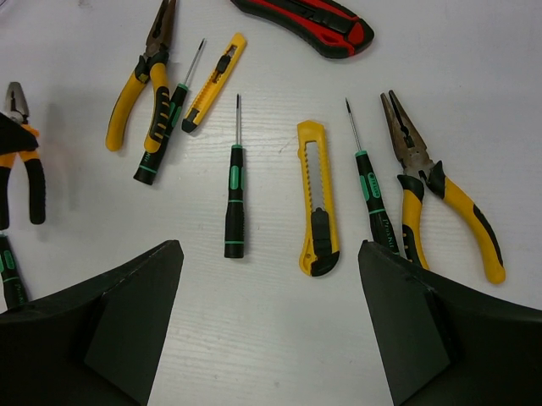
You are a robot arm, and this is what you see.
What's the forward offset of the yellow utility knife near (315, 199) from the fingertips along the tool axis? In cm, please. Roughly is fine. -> Approximately 10 centimeters.
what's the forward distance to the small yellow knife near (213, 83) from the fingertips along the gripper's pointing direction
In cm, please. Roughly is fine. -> Something like 20 centimeters.
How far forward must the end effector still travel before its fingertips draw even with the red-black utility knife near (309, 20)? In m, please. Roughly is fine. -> Looks like 0.21 meters.
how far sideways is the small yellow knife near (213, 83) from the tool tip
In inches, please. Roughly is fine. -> Something like 2 inches to the left.
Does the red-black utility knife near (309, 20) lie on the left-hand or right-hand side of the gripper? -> Easy: right.
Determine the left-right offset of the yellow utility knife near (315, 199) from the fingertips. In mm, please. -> Approximately 38 millimeters to the right.
